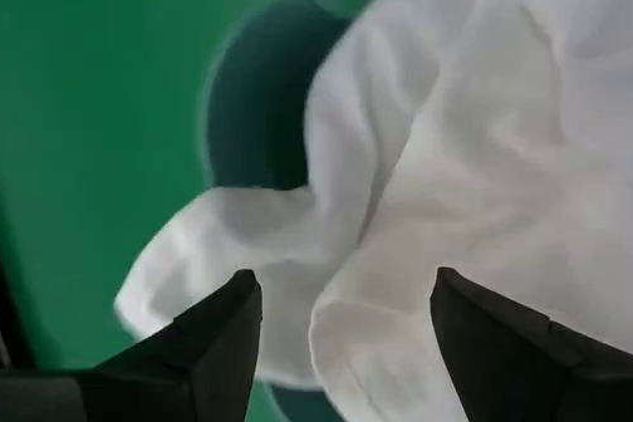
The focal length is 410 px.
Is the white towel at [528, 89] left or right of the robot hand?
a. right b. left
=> a.
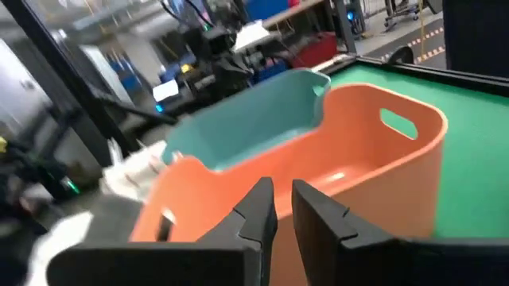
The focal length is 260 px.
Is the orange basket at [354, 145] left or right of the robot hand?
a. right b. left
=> a.
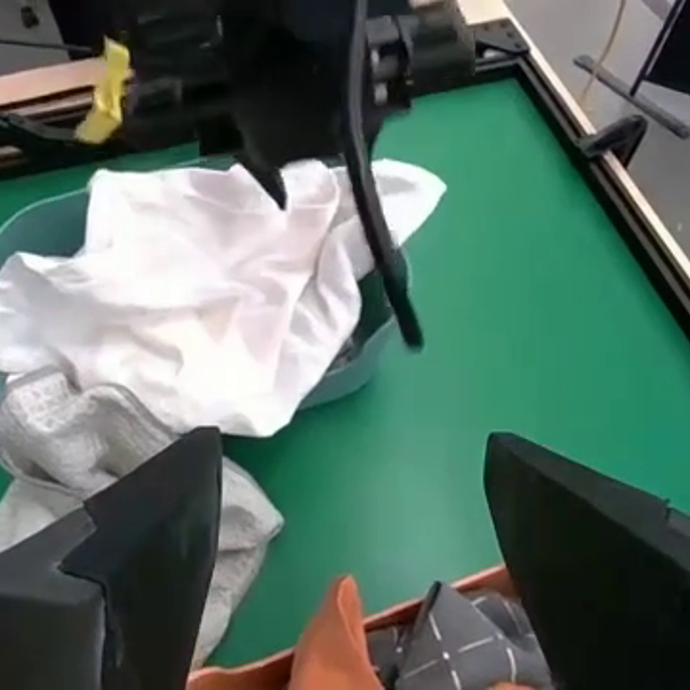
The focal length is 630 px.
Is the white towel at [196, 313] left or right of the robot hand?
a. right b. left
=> b.
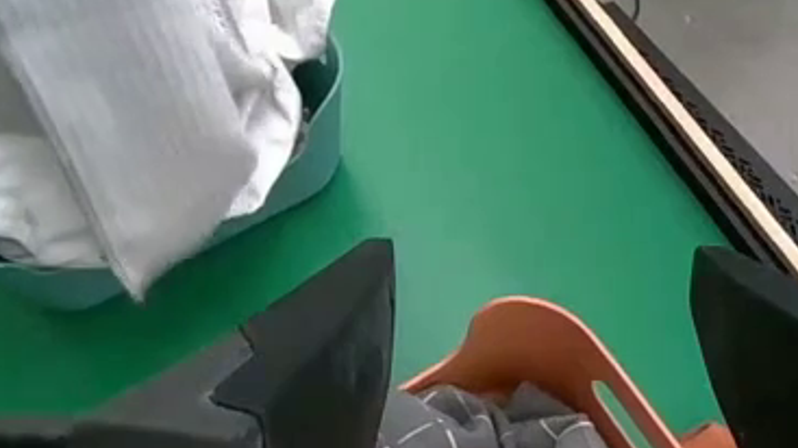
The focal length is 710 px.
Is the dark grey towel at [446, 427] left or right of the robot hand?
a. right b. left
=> b.
